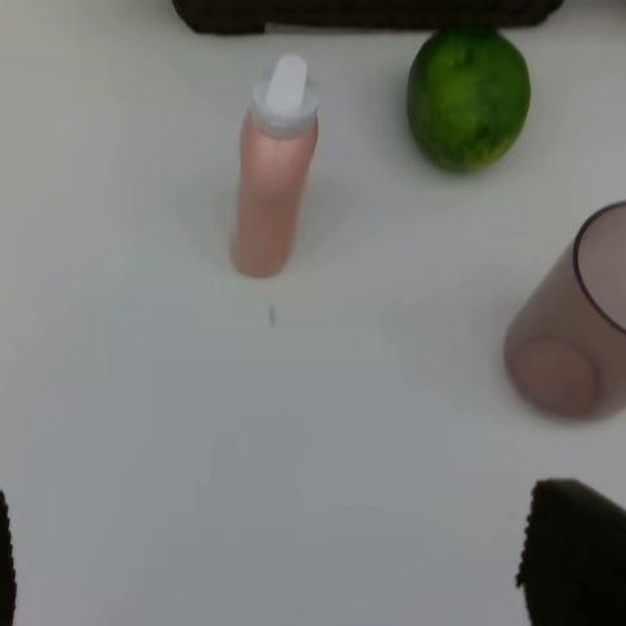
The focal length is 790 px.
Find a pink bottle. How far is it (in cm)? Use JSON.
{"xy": [279, 140], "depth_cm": 31.6}
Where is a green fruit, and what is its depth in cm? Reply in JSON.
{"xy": [470, 77], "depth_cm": 39.2}
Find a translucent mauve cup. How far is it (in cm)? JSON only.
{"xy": [581, 339], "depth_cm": 30.5}
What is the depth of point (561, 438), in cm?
37.4
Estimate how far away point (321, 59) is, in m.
0.47
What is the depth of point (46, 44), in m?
0.46
